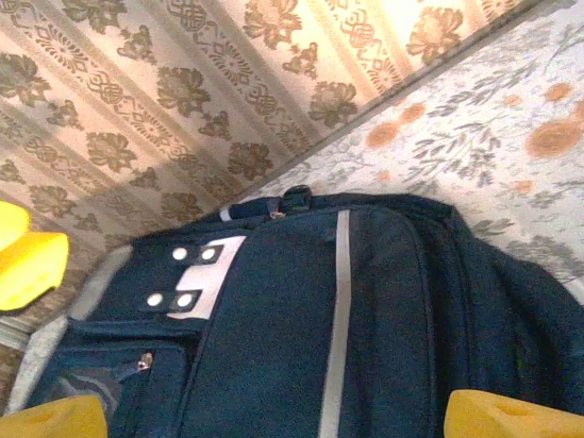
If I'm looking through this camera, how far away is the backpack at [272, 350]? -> 28.3 cm, roughly.
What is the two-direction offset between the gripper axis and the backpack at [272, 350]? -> Go 0.2 cm right and 10.7 cm down.
